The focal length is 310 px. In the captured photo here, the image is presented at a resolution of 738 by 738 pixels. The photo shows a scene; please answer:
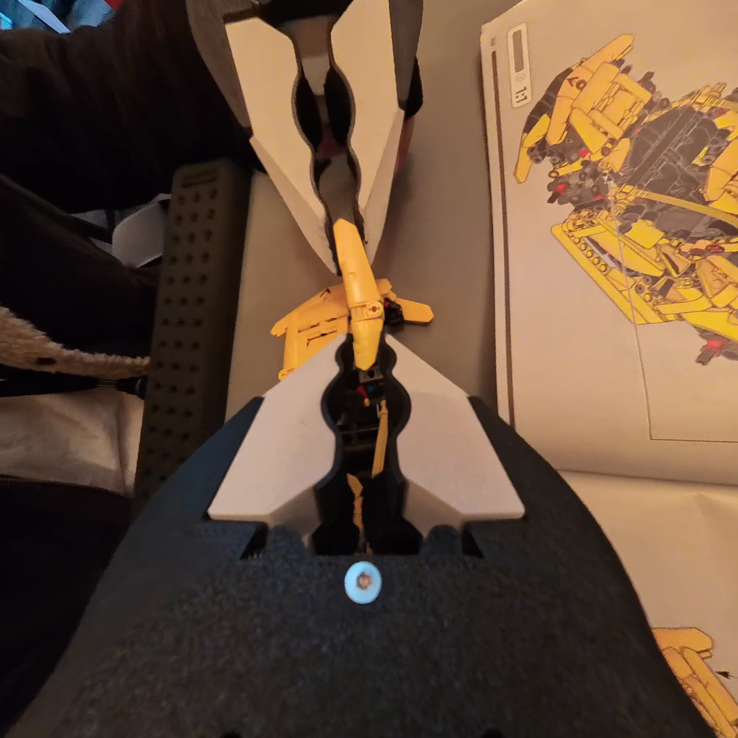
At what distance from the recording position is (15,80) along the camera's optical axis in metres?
0.258

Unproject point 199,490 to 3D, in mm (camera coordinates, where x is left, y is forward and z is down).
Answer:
(37, 68, 27)

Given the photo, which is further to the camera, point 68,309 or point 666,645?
point 68,309

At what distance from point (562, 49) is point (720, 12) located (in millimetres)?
61

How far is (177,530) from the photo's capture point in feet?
0.198

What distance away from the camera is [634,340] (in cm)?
12.4

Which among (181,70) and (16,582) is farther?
(16,582)

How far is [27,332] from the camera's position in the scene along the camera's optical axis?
0.805 ft

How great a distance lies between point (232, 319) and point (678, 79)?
0.324m

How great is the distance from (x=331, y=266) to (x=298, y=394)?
0.074 m

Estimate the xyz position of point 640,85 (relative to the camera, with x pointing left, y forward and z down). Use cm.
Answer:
(-13.0, 14.8, -13.5)

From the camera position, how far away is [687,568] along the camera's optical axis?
121 mm

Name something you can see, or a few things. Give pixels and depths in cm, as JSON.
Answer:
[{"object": "black perforated strip", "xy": [187, 280], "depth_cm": 30.5}]

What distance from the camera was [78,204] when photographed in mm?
345

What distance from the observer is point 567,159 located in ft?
0.529

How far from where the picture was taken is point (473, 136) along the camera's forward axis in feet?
0.631

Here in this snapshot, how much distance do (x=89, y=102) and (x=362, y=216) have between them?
0.316m

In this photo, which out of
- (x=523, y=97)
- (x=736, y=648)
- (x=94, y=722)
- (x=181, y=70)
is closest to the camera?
(x=94, y=722)
